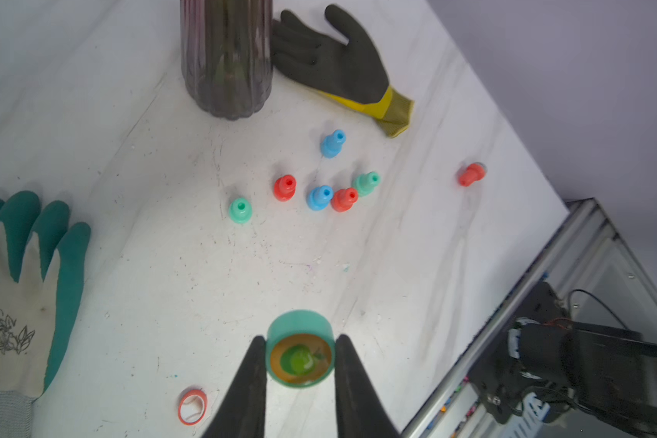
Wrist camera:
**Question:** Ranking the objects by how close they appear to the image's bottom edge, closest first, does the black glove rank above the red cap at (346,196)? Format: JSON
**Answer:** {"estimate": "no"}

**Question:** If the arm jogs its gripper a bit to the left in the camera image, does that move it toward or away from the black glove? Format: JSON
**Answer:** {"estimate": "away from"}

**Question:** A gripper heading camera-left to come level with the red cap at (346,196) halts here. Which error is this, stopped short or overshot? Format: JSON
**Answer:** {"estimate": "overshot"}

